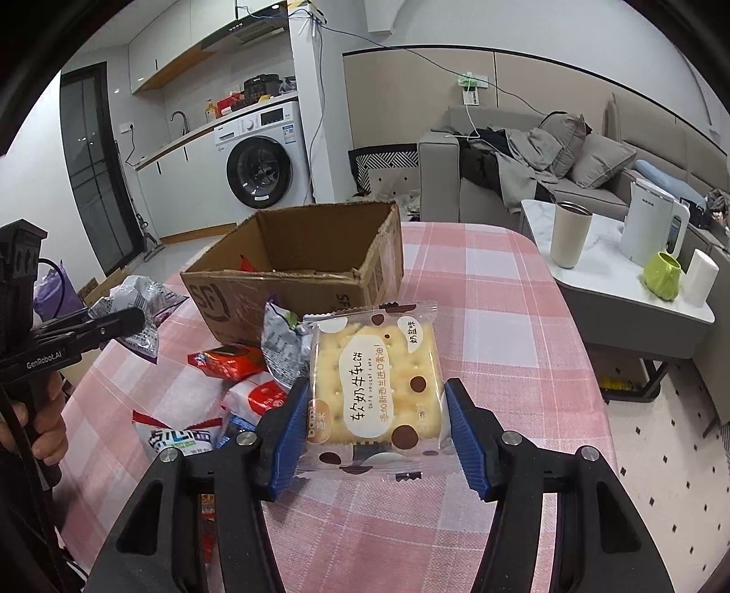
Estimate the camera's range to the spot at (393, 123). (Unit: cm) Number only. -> 181.1
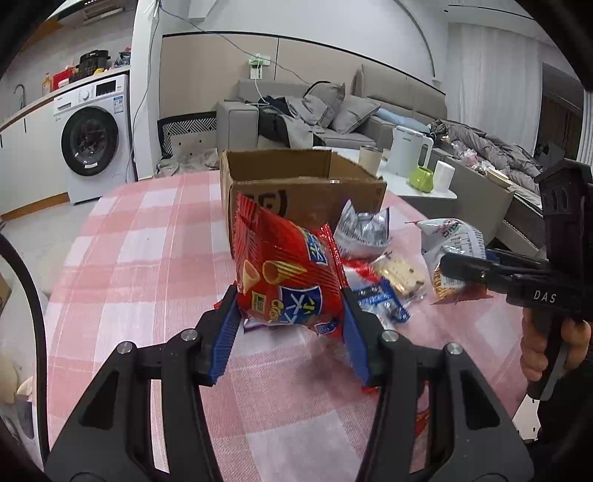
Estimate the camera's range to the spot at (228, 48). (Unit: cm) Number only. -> 163.9
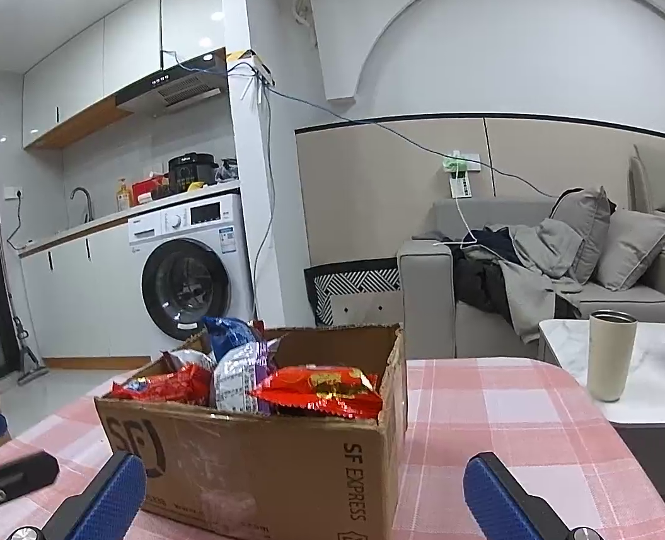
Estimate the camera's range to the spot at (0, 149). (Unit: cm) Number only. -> 214.9
